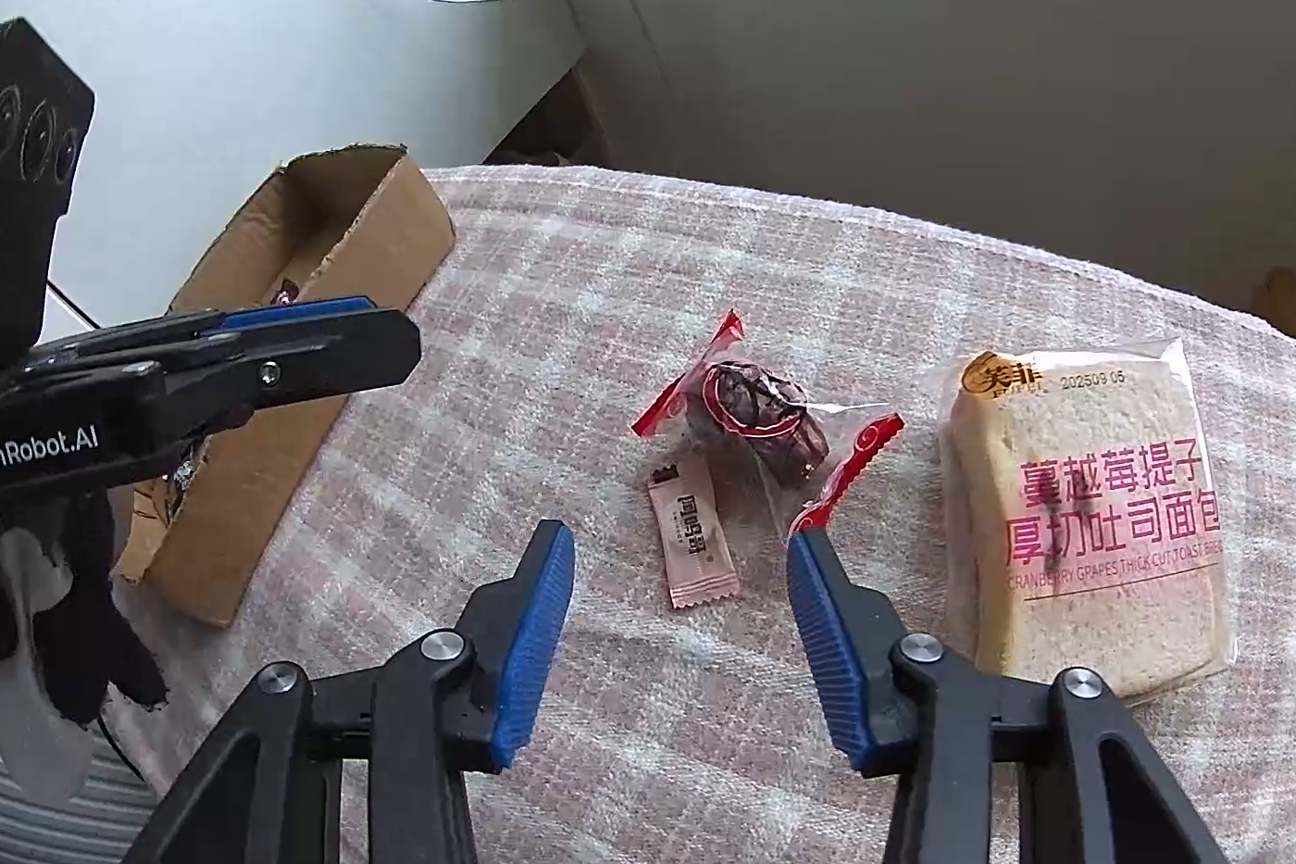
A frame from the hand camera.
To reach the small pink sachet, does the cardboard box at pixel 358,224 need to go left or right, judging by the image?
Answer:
right
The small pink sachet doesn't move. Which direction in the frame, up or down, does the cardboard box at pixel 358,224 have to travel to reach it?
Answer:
down
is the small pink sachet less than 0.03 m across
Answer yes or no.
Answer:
yes
